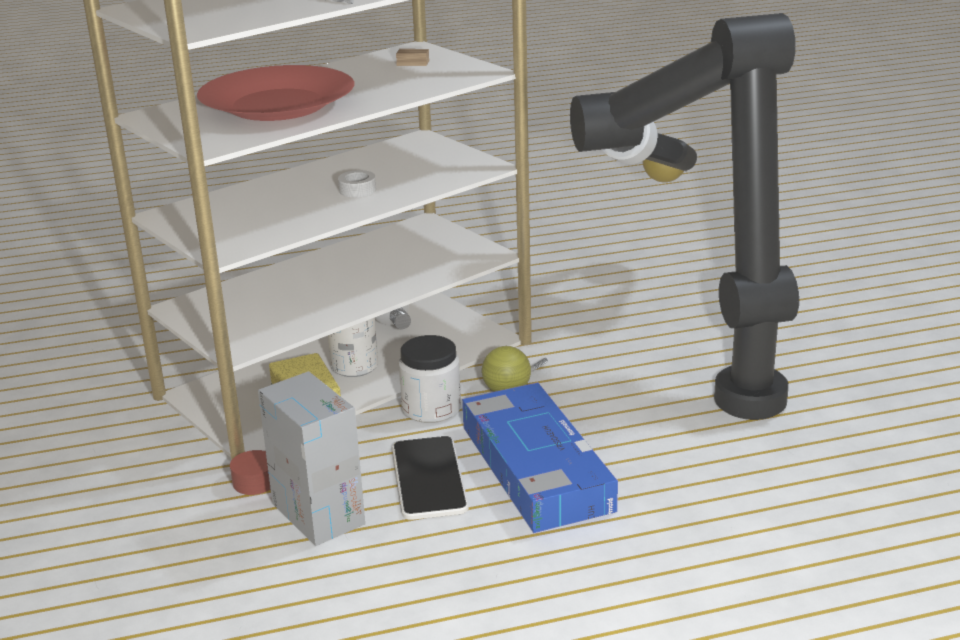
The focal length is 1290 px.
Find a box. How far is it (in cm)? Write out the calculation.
Location: (539, 457)
Endpoints: (500, 481), (576, 430)
Apparent span = √((576 − 500)² + (481 − 430)²) = 92 px
Actual span ≈ 11.5 cm
Distance = focal length × actual span ÷ apparent span = 1290 × 11.5 ÷ 92 = 161.2 cm
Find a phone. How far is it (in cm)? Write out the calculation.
Location: (429, 478)
Endpoints: (397, 482), (460, 472)
Apparent span = √((460 − 397)² + (482 − 472)²) = 64 px
Actual span ≈ 7.8 cm
Distance = focal length × actual span ÷ apparent span = 1290 × 7.8 ÷ 64 = 157.2 cm
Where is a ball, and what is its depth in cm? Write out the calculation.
Location: (506, 368)
Endpoints: (482, 372), (529, 362)
Apparent span = √((529 − 482)² + (372 − 362)²) = 48 px
Actual span ≈ 6.4 cm
Distance = focal length × actual span ÷ apparent span = 1290 × 6.4 ÷ 48 = 172.0 cm
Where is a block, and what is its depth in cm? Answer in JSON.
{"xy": [412, 57], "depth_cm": 172.2}
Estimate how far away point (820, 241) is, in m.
2.15
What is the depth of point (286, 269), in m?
1.80
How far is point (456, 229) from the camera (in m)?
1.90
